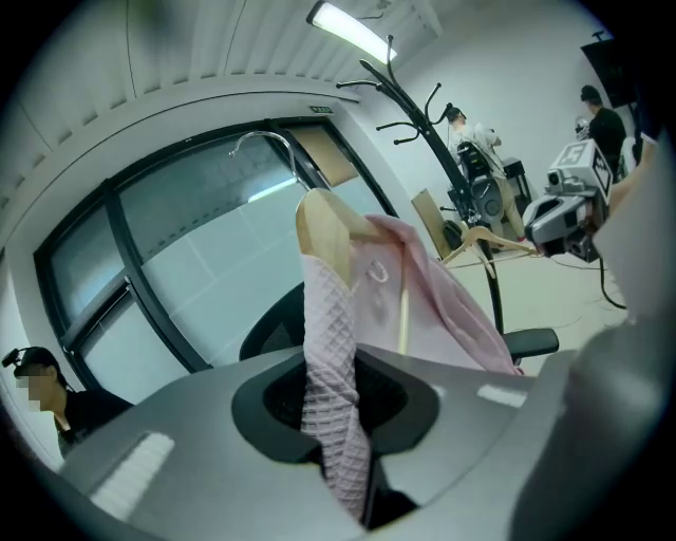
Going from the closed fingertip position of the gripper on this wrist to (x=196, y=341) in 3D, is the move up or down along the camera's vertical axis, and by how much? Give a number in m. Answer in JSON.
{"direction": "down", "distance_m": 0.433}

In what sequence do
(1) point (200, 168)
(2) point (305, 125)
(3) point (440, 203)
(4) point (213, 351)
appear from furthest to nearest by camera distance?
(3) point (440, 203)
(2) point (305, 125)
(1) point (200, 168)
(4) point (213, 351)

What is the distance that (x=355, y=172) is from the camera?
1862mm

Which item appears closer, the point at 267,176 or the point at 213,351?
the point at 213,351

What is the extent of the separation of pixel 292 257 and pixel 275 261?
14.5cm

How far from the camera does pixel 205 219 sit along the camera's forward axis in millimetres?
972

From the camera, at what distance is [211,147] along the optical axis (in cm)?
103.6

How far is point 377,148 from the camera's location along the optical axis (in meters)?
1.70

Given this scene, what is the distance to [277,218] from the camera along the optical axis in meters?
1.26

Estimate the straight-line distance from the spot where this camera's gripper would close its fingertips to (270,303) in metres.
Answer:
1.14

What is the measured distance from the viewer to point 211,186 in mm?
1024

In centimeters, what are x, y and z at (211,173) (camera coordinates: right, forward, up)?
(-103.7, 103.0, 78.7)

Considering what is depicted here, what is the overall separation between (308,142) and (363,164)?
782 mm

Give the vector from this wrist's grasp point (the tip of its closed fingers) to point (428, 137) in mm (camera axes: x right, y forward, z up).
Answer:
(324, 319, 515)

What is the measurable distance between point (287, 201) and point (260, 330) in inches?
52.18

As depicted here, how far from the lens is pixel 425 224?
1.91 m

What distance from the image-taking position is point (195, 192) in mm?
948

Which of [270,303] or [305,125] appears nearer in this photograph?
[270,303]

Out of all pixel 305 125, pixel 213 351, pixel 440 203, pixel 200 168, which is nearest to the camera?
pixel 213 351

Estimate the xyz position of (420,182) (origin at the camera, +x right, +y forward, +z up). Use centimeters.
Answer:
(128.7, 207.0, 128.0)

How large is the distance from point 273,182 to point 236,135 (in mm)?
677

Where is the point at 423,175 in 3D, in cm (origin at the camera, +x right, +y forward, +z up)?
(130.6, 201.6, 136.2)

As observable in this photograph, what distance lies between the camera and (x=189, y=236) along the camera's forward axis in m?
0.87

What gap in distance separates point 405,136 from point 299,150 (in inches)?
62.46

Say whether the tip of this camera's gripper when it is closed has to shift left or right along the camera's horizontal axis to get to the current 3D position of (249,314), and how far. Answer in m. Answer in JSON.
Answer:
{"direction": "left", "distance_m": 0.608}

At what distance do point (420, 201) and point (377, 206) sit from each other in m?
0.61

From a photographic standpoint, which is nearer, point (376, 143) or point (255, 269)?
point (255, 269)
